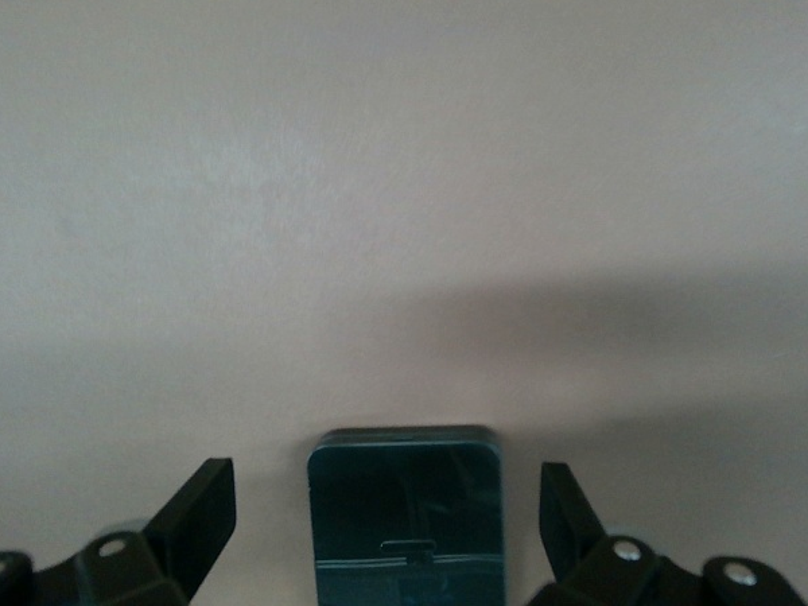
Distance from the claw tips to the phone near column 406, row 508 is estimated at 3.4 cm.
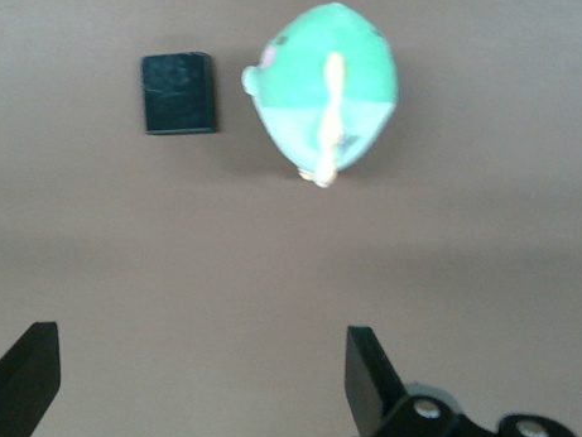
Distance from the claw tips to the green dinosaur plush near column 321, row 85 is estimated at 22.2 cm.
